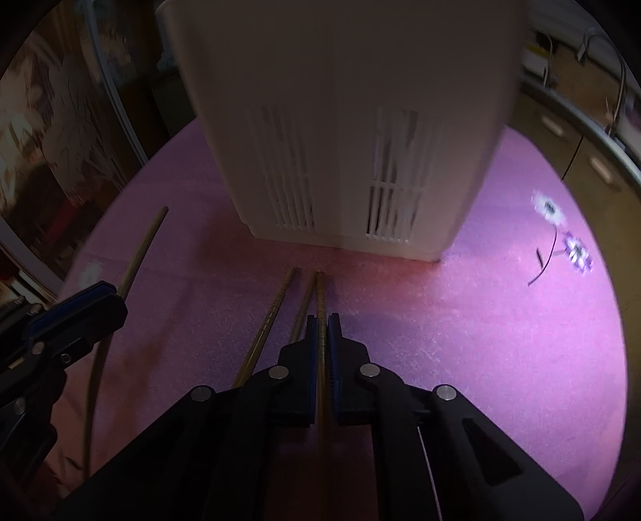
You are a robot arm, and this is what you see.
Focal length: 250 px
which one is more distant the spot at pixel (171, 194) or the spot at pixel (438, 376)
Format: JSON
{"value": "spot at pixel (171, 194)"}
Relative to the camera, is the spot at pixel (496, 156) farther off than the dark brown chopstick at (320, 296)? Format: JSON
{"value": true}
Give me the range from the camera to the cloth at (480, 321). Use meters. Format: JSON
{"value_m": 0.12}
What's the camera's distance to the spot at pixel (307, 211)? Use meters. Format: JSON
{"value_m": 0.13}
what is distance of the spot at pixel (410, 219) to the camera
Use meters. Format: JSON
{"value_m": 0.12}
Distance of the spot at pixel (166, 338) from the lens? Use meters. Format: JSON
{"value_m": 0.13}
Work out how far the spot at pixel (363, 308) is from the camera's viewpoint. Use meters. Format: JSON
{"value_m": 0.14}
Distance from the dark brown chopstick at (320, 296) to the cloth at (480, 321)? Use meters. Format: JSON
{"value_m": 0.10}
